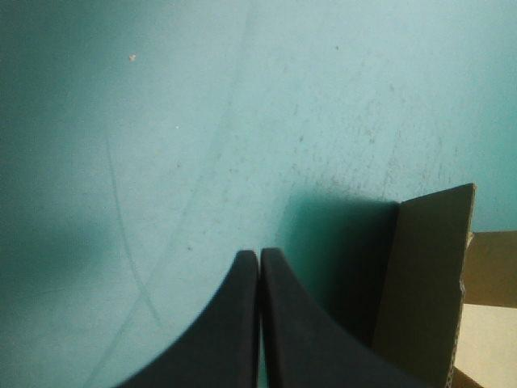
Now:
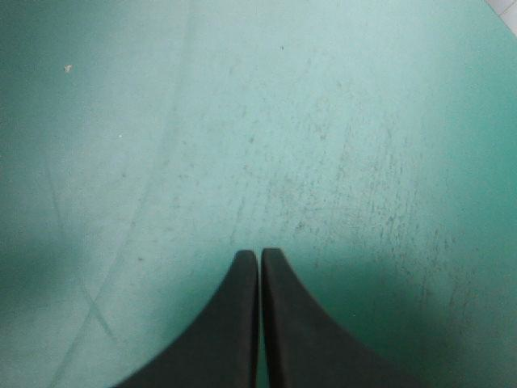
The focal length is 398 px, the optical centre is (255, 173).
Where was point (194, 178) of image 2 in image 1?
[243, 173]
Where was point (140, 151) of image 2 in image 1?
[195, 143]
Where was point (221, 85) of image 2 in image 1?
[275, 82]
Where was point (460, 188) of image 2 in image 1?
[510, 202]
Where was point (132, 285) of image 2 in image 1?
[180, 274]
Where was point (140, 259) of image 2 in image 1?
[188, 248]
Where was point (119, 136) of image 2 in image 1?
[176, 127]
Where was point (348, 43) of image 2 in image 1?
[403, 46]
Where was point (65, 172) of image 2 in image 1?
[125, 159]
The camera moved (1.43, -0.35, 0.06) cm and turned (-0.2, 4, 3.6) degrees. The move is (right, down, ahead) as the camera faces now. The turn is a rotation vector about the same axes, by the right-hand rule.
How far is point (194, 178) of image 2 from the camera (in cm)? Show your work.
In image 1: (243, 173)
Lens distortion: small
Corrected for the turn = (243, 173) rotated by (0.2, -4, -3.6) degrees = (215, 173)
Shift in x = 215 - 194 = 21 px
Pixels from centre = 215 - 255 = -40 px
Depth = (focal length × move right - pixels from centre × move ahead) / shift = (398 × 1.43 - (-40) × 0.06) / 21 = (569.14 - (-2.4)) / 21 = 571.54 / 21 = 27.2 cm
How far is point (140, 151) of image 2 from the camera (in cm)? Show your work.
In image 1: (195, 143)
Lens distortion: small
Corrected for the turn = (195, 143) rotated by (0.2, -4, -3.6) degrees = (164, 146)
Shift in x = 164 - 140 = 24 px
Pixels from centre = 164 - 255 = -91 px
Depth = (focal length × move right - pixels from centre × move ahead) / shift = (398 × 1.43 - (-91) × 0.06) / 24 = (569.14 - (-5.46)) / 24 = 574.6 / 24 = 23.9 cm
